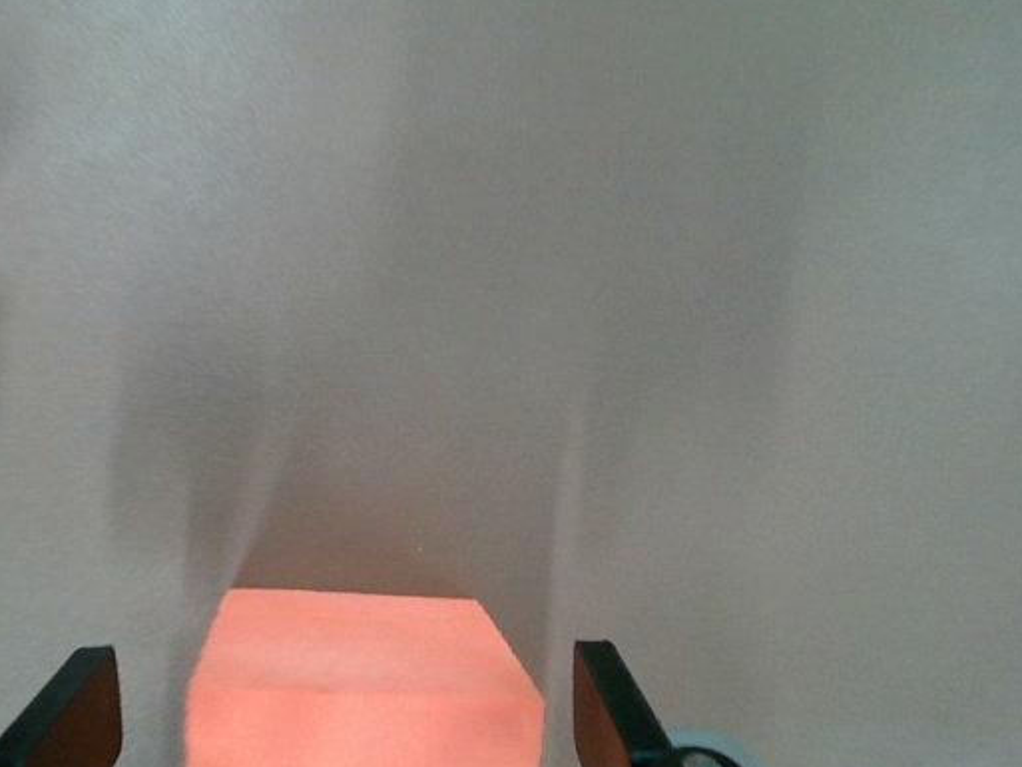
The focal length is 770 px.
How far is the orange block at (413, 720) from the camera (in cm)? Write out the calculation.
Real span: about 5.9 cm
Endpoints: (186, 720), (542, 720)
Span in pixels = 542 - 186 = 356 px
Depth = focal length * real span / span in pixels = 770 * 5.9 / 356 = 12.8 cm
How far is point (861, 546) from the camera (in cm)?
20.2
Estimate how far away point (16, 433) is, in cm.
17.9
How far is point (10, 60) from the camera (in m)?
0.179
